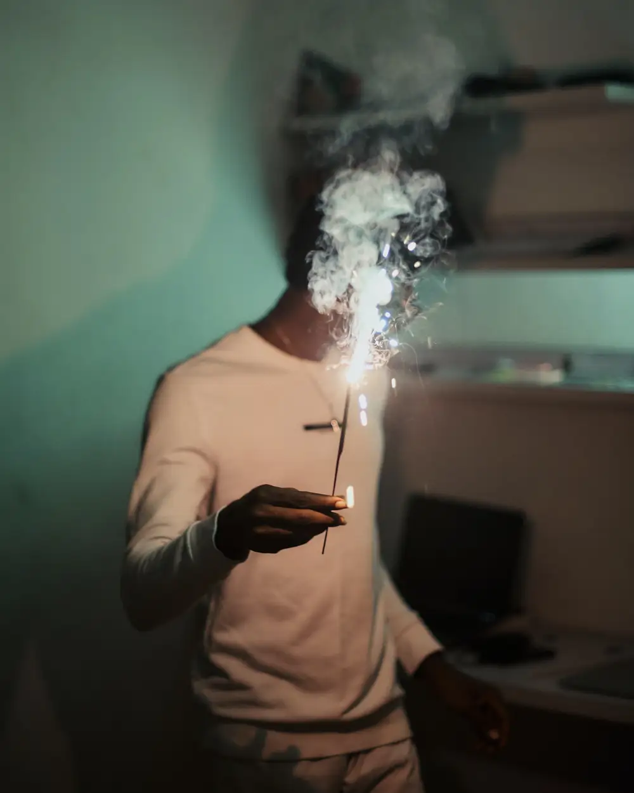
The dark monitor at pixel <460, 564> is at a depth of 2.70 meters.
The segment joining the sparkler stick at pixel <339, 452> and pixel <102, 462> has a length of 0.75 meters.
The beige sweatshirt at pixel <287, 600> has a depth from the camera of 1.87 meters.
